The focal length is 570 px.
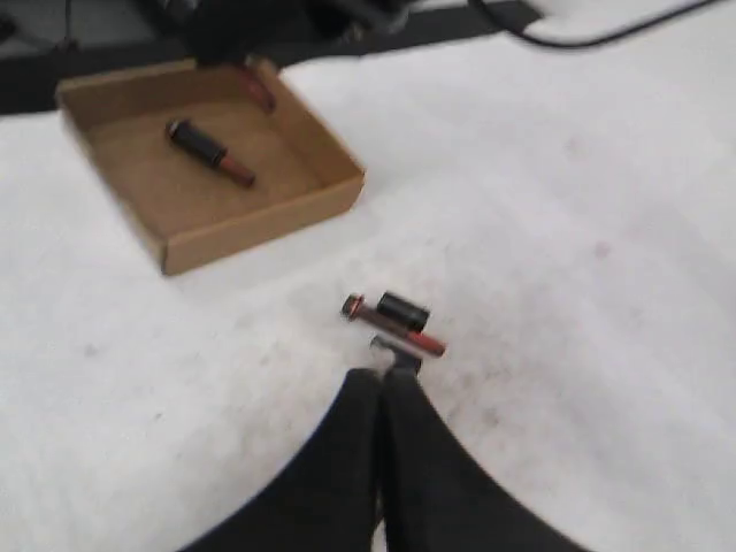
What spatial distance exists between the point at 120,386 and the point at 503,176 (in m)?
0.369

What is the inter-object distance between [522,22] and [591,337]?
0.460m

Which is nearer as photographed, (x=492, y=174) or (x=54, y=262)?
(x=54, y=262)

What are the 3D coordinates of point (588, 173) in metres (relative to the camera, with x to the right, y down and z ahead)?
(0.220, -0.079, 0.574)

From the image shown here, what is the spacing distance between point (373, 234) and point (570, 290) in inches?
6.66

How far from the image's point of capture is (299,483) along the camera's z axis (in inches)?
2.94

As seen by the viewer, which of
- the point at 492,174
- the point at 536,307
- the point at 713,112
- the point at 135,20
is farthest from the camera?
the point at 135,20

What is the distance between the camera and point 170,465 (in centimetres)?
29.5

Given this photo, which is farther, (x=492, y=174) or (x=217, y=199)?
(x=492, y=174)

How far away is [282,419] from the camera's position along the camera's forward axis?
327 mm

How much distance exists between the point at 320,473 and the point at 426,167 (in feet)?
1.458

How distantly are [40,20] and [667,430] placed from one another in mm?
1609

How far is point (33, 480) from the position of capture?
273 mm

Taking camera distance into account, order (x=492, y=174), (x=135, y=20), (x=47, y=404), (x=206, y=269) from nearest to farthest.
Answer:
(x=47, y=404) → (x=206, y=269) → (x=492, y=174) → (x=135, y=20)

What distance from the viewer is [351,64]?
1.863 feet

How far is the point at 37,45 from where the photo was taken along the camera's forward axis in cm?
136.8

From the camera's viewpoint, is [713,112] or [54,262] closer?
[54,262]

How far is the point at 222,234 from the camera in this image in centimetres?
35.5

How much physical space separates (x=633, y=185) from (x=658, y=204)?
0.099 ft

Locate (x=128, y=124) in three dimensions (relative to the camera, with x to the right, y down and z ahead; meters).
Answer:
(-0.180, -0.095, 0.429)

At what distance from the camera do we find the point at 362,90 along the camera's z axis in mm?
549

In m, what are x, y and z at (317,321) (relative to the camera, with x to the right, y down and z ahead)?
(-0.034, 0.046, 0.374)

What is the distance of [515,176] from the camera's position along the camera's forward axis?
536mm
